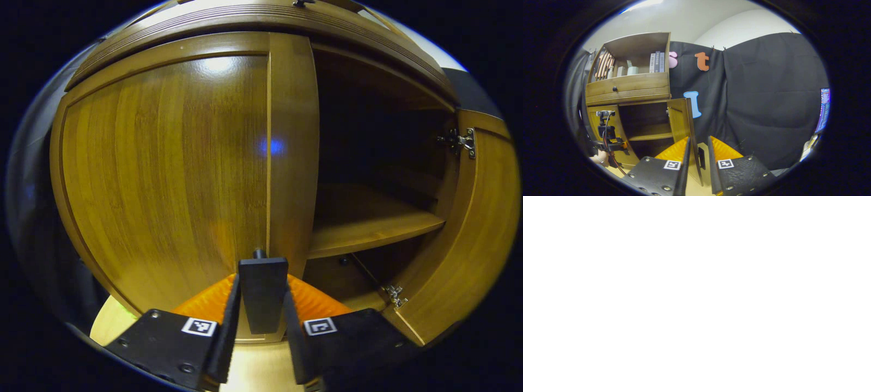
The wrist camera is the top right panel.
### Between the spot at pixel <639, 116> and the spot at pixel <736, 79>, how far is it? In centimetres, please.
Close to 97.2 cm.

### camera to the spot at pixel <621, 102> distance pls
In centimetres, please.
Somewhere near 28.6 cm.

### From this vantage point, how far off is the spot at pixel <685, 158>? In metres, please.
I'd say 0.076 m.

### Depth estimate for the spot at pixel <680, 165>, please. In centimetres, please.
Maybe 5.9 cm.

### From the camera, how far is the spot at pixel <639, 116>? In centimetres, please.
The depth is 58.9 cm.

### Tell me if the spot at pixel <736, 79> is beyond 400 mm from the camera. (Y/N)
Y.

